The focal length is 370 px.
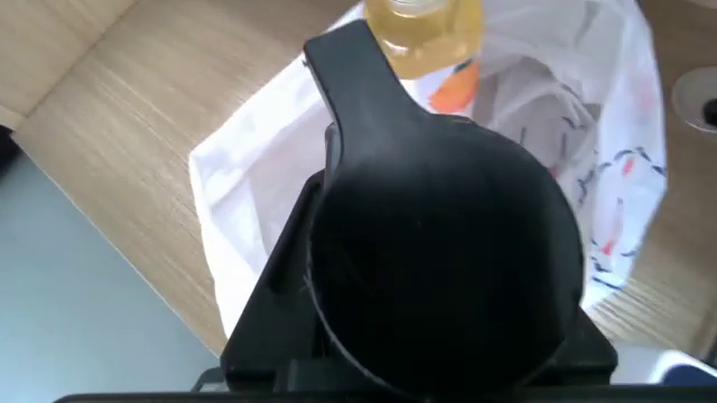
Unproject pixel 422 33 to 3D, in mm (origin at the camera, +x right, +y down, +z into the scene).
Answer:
(32, -83, 180)

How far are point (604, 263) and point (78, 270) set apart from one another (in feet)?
4.966

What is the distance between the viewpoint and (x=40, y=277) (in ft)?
4.069

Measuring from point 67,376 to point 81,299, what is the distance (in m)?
0.230

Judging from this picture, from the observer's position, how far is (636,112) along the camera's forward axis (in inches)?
7.42

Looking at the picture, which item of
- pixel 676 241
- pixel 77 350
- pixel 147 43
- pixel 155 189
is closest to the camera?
pixel 676 241

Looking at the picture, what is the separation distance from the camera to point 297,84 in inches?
10.01

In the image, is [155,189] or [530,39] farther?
[155,189]

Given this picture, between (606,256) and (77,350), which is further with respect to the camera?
(77,350)

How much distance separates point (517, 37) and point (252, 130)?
0.692 feet

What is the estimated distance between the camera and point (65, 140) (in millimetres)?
421

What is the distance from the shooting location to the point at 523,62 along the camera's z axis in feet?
0.966

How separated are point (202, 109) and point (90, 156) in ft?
0.453

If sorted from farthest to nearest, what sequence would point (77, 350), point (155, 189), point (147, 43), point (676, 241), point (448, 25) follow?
point (77, 350) > point (147, 43) > point (155, 189) > point (676, 241) > point (448, 25)

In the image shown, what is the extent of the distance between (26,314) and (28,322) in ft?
0.113

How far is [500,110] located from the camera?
0.311m

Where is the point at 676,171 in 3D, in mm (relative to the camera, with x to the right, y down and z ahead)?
(245, -23, 278)

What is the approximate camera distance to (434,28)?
0.177m

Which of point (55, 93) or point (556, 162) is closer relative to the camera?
point (556, 162)

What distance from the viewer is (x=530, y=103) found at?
0.303m

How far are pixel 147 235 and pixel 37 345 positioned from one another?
1.211 metres

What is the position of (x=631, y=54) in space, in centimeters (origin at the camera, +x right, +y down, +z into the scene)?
(15.5, -8.3, 20.5)

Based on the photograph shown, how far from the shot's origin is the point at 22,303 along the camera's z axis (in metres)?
1.212
